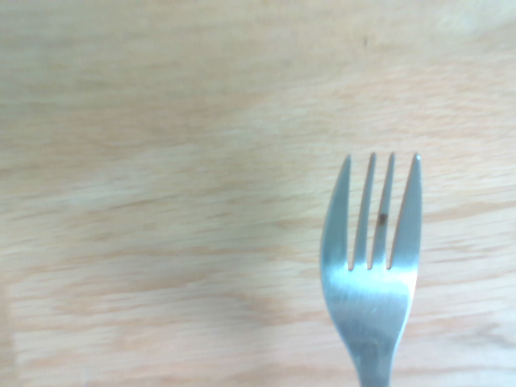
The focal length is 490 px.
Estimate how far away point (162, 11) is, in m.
0.193
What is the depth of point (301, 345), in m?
0.190
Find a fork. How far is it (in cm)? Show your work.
Location: (368, 298)
Opposite edges: (320, 266), (416, 272)
Size in the image = √((416 - 320)² + (272 - 266)²) = 96 px
Actual size ≈ 2.8 cm
Distance from the camera = focal length · actual size / size in the image = 490 · 2.8 / 96 = 14.3 cm
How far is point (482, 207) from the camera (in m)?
0.192
